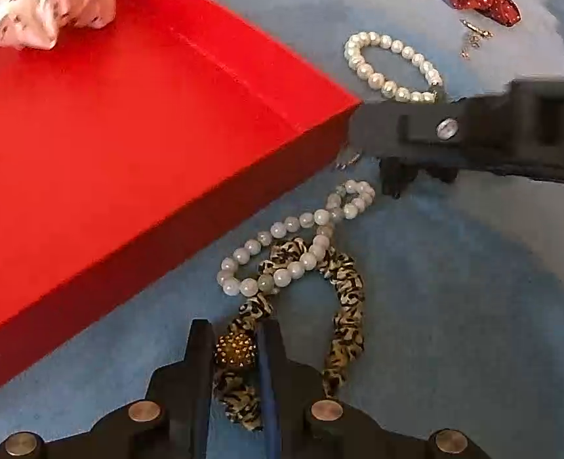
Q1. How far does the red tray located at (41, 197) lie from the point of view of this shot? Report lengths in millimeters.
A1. 140 mm.

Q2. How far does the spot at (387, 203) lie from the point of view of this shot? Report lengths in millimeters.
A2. 176 mm.

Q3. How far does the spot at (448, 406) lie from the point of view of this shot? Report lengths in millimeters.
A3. 129 mm.

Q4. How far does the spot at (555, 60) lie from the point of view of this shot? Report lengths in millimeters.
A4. 331 mm.

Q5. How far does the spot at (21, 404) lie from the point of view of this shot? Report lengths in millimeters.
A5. 100 mm.

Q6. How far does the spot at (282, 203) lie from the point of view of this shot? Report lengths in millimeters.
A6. 165 mm.

